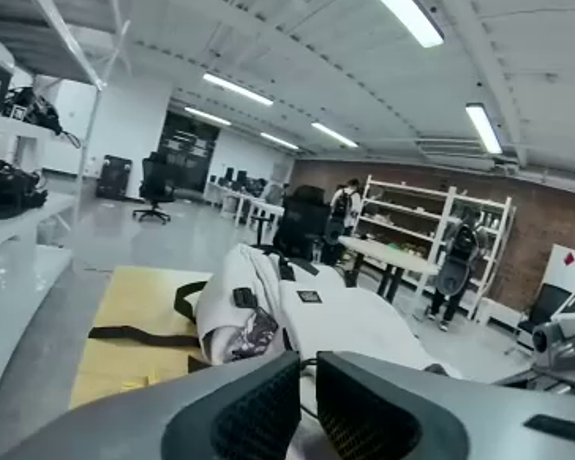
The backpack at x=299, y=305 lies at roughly 374 mm from the camera.
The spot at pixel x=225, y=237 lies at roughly 3990 mm from the camera.
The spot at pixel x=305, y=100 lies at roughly 4238 mm from the camera.
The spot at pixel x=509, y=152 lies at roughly 2951 mm from the camera.
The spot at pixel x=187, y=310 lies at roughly 374 mm from the camera.
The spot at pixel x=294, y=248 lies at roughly 2413 mm from the camera.
